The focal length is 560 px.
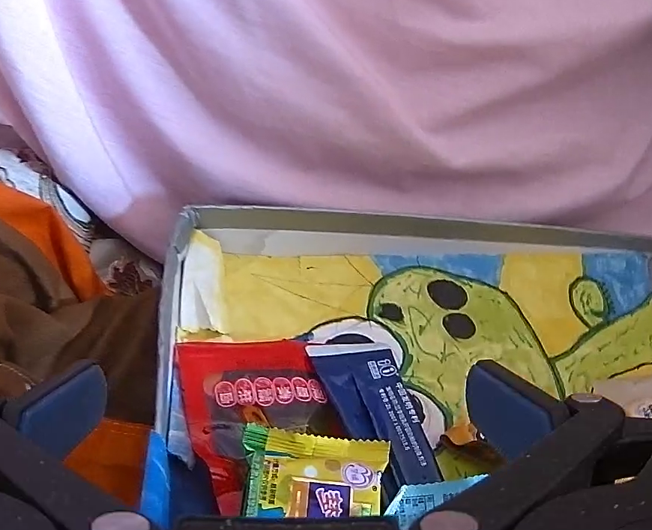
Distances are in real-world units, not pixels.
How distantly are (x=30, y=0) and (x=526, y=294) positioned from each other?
33.4 centimetres

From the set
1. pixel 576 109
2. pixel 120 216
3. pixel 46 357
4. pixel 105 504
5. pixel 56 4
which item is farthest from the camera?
pixel 576 109

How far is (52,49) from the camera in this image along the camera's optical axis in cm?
24.4

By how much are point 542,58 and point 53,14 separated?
29.3 cm

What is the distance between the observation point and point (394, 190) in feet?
1.12

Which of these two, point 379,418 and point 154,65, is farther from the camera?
point 154,65

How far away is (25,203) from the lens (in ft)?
0.76

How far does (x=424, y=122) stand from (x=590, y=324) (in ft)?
0.56

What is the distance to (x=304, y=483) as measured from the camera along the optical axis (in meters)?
0.20

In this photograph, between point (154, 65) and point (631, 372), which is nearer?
point (154, 65)

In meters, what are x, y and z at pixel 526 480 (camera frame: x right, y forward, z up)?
(0.029, 0.073, -0.031)

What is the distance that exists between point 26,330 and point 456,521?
178 mm

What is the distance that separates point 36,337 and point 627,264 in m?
0.38

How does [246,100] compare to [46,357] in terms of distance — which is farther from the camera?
[246,100]

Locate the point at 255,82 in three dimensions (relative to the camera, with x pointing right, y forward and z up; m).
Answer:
(-0.037, 0.289, 0.098)

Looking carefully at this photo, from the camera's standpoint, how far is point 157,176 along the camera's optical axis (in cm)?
30.3

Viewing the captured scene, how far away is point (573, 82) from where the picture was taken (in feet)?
1.12

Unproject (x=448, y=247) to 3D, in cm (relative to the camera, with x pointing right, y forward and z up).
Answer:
(7.7, 34.6, 1.1)

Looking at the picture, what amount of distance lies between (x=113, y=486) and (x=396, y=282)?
195mm

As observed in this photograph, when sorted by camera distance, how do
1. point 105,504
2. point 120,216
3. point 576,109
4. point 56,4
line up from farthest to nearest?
point 576,109 > point 120,216 > point 56,4 > point 105,504

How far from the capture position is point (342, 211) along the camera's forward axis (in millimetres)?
318

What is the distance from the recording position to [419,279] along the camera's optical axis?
33.4cm

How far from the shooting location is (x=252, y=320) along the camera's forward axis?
0.29m
